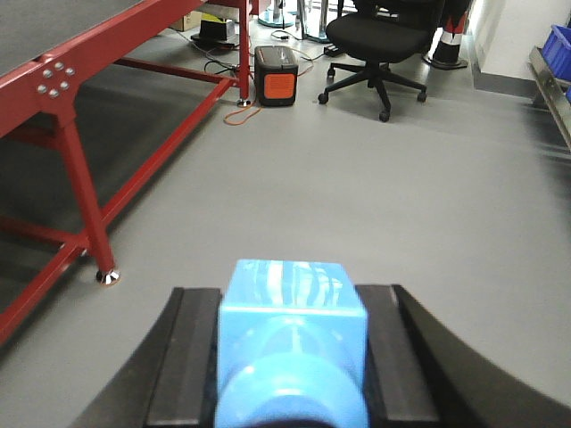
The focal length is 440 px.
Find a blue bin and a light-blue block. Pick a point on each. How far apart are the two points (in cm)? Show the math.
Blue bin: pixel (556, 51), depth ≈ 221.3 cm
Light-blue block: pixel (292, 323), depth ≈ 8.9 cm
Gap across the image ≈ 155.7 cm
Depth gap = 221.3 − 8.9 = 212.4 cm
Distance = √(gap across the image² + depth gap²) = √(155.7² + 212.4²) = 263.4 cm
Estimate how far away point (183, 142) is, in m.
2.161
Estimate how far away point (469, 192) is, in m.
2.002
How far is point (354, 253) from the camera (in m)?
1.667
